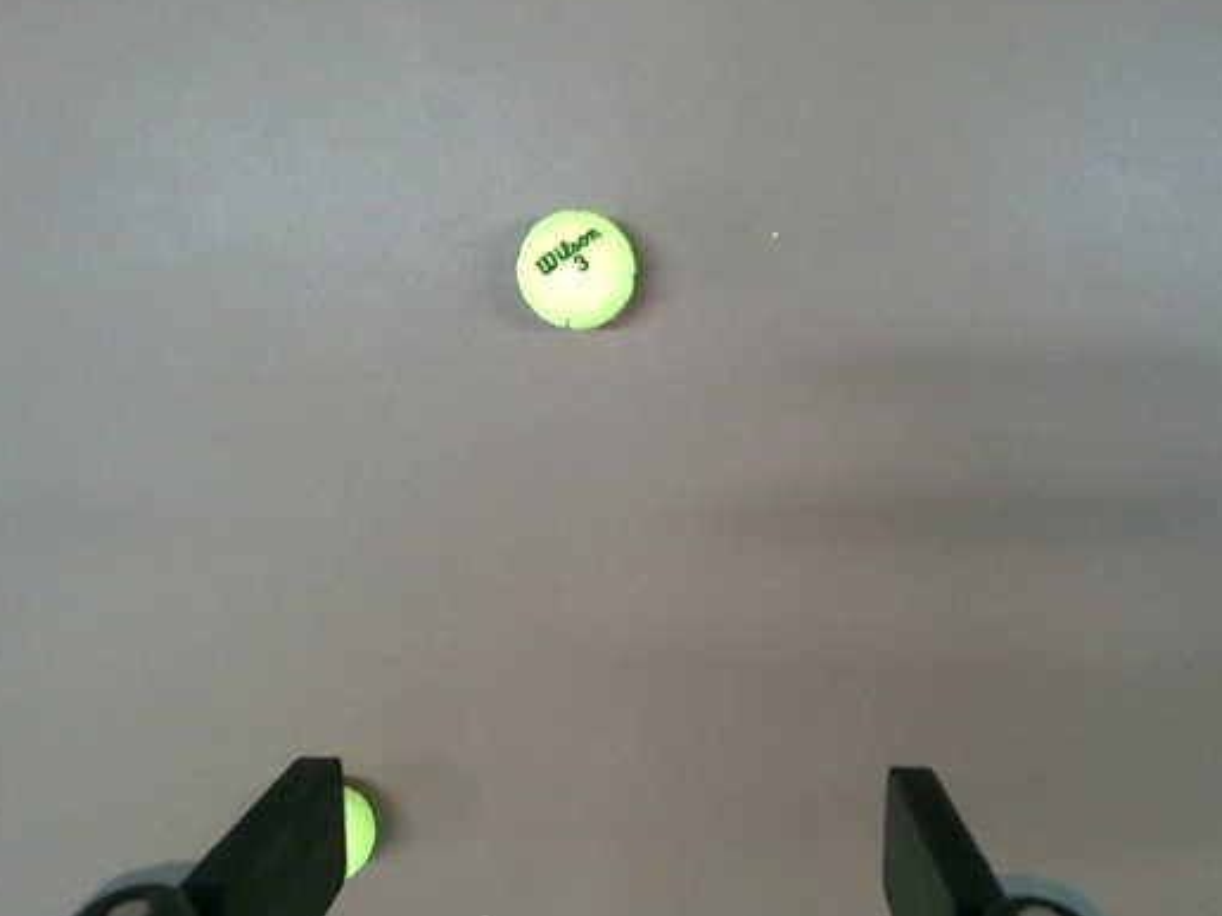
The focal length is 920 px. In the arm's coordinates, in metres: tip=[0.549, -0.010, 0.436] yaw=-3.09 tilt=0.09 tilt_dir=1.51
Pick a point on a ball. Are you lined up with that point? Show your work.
Ball: at (575, 264)
Spot straight below the gripper: (665, 444)
Gap right in the picture ~ -0.046 m
Gap up in the picture ~ 0.112 m
Picture right, in the arm's axes = (cos(yaw), sin(yaw)) = (cos(-3.09), sin(-3.09)) = (-0.999, -0.052)
Picture up, in the arm's axes = (-sin(yaw), cos(yaw)) = (0.052, -0.999)
Move = gap right * picture right + gap up * picture up = -0.046 * (-0.999, -0.052) + 0.112 * (0.052, -0.999) = (0.052, -0.109) m
New position = tip + move = (0.549, -0.010) + (0.052, -0.109) = (0.601, -0.119) m
Length of the move = sqrt(0.052**2 + (-0.109)**2) = 0.121 m
Lined up (within 0.02 m)? 0.121 >= 0.02, so no
